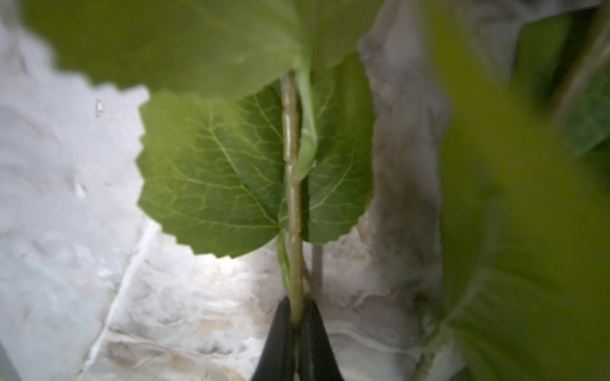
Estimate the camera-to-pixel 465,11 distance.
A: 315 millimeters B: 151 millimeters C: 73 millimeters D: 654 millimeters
C
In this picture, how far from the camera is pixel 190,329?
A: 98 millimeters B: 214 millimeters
A
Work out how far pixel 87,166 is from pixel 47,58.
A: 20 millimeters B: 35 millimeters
B
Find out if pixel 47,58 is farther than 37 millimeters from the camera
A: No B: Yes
B
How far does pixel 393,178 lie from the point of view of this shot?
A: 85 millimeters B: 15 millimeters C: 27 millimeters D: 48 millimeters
A
